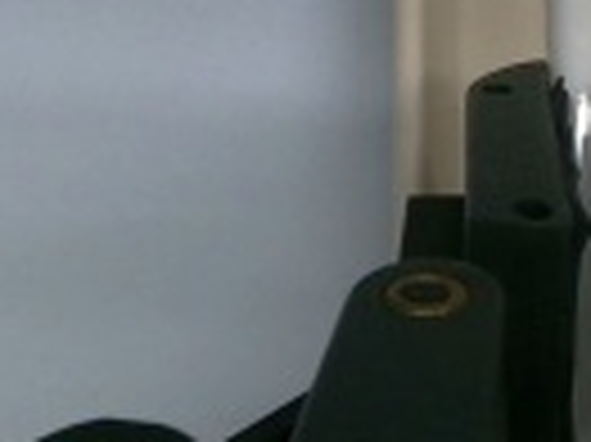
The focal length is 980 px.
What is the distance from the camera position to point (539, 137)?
0.090m

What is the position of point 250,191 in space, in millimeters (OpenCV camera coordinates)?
(-5, -4, 122)

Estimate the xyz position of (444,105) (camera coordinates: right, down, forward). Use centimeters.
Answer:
(1.9, -1.4, 12.2)

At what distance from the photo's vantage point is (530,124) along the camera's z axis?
92 millimetres

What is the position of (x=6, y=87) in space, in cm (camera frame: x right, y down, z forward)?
(-3.3, -1.6, 12.6)

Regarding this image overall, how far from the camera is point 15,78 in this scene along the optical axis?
0.126 m

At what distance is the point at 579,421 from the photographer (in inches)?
3.73

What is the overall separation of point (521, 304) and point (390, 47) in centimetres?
5.7

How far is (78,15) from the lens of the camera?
0.128m

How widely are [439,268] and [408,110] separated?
1.78 inches

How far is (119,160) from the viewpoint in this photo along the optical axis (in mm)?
123

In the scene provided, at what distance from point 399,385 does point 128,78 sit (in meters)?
0.072

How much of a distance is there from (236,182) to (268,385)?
0.024 m

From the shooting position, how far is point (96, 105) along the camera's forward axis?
0.125 metres

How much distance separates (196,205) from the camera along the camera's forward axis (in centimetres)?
12.1

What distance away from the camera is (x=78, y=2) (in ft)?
0.423

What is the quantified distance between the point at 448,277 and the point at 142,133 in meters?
0.059
